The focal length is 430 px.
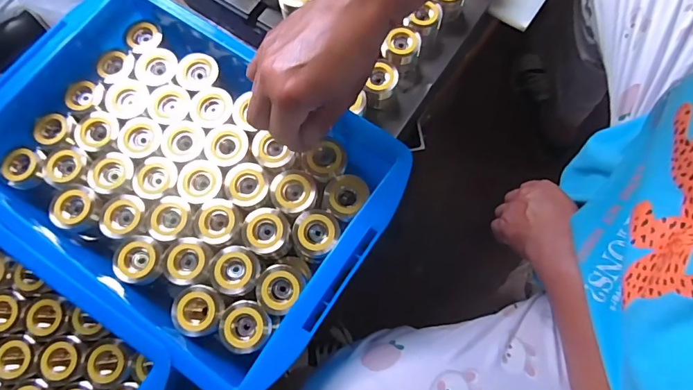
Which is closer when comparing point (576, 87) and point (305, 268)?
point (305, 268)

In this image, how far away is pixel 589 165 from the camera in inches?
18.28

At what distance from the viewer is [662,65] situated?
0.485m

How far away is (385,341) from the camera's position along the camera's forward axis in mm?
381

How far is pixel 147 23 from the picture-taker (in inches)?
17.04

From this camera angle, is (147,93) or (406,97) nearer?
(147,93)

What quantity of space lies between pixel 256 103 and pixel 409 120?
0.200 m

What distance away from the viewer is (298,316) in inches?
12.63

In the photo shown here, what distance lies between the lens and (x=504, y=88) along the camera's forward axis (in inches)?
34.88

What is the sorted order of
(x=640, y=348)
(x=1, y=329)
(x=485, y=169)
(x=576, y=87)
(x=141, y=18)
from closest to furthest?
(x=640, y=348), (x=1, y=329), (x=141, y=18), (x=576, y=87), (x=485, y=169)

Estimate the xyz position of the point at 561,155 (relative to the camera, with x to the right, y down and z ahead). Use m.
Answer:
(0.422, -0.078, 0.834)

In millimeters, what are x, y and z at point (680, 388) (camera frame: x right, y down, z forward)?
(187, 108, 238)

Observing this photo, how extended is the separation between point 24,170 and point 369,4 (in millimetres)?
350

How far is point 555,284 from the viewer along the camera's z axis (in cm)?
38.2

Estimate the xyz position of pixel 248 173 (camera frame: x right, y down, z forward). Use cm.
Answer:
(-8.9, -2.0, 38.7)

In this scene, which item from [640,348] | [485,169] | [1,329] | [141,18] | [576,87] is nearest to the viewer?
[640,348]

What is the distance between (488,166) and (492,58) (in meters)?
0.250

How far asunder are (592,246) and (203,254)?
33.2 centimetres

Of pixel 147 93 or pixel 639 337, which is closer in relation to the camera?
pixel 639 337

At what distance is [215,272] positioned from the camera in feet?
1.169

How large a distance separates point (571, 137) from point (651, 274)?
571 millimetres

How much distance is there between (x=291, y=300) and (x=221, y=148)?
15.6 cm

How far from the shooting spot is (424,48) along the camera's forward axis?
1.560ft
